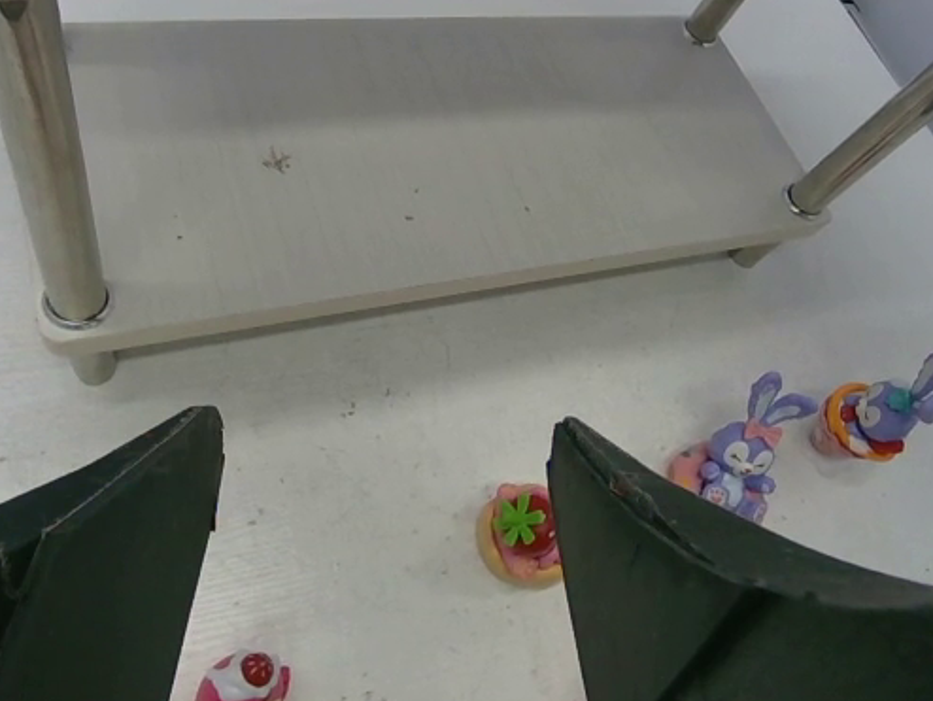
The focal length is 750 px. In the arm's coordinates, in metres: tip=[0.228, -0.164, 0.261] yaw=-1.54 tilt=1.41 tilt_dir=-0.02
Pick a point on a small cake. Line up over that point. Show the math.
Small cake: at (514, 533)
Going straight down, the gripper lands at: (260, 624)
Offset right in the image: about 0.113 m
Offset up in the image: about 0.041 m
Image right, in the arm's axes = (cos(yaw), sin(yaw)) = (cos(-1.54), sin(-1.54)) = (0.031, -1.000)
Image up, in the arm's axes = (-sin(yaw), cos(yaw)) = (1.000, 0.031)
Move = offset right * image right + offset up * image up = 0.113 * (0.031, -1.000) + 0.041 * (1.000, 0.031) = (0.045, -0.112) m
New position = tip + move = (0.228, -0.164) + (0.045, -0.112) = (0.273, -0.276) m
Length of the move = sqrt(0.045^2 + (-0.112)^2) = 0.121 m
Lined up before moving (within 0.02 m)? 0.121 >= 0.02, so no
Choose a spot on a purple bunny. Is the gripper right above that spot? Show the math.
Purple bunny: at (741, 448)
Going straight down, the gripper lands at: (260, 624)
Offset right in the image: about 0.255 m
Offset up in the image: about 0.100 m
Image right, in the arm's axes = (cos(yaw), sin(yaw)) = (cos(-1.54), sin(-1.54)) = (0.031, -1.000)
Image up, in the arm's axes = (-sin(yaw), cos(yaw)) = (1.000, 0.031)
Move = offset right * image right + offset up * image up = 0.255 * (0.031, -1.000) + 0.100 * (1.000, 0.031) = (0.108, -0.252) m
New position = tip + move = (0.228, -0.164) + (0.108, -0.252) = (0.336, -0.416) m
Length of the move = sqrt(0.108^2 + (-0.252)^2) = 0.274 m
Lined up (within 0.02 m)? 0.274 >= 0.02, so no
